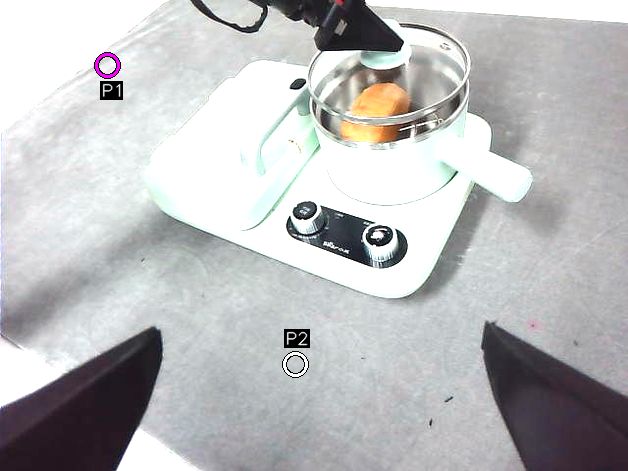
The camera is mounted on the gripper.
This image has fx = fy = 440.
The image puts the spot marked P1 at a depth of 889 millimetres.
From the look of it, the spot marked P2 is 436 millimetres from the camera.
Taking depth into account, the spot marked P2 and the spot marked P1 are 765 millimetres apart.
